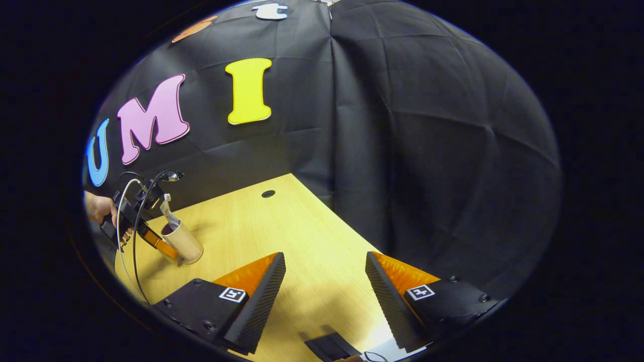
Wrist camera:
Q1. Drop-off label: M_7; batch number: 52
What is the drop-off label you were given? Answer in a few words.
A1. M_7

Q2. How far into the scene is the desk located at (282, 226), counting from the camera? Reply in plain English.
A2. Looking through the camera, the desk located at (282, 226) is about 0.387 meters away.

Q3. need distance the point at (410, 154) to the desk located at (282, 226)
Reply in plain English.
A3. As the crow flies, the point at (410, 154) to the desk located at (282, 226) is 0.452 meters.

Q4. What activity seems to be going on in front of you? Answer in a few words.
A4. Handling a cup with a hand-held gripper

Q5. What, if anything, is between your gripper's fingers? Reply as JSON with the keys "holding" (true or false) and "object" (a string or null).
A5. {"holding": false, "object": null}

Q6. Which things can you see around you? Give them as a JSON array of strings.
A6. ["wooden table", "black fabric backdrop", "colourful letters", "brown cup", "hand-held gripper with cables", "person's hand", "gripper fingers with orange parts"]

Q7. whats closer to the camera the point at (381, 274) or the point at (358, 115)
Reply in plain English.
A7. In the depth comparison of the point at (381, 274) and the point at (358, 115), the closer one is the point at (381, 274).

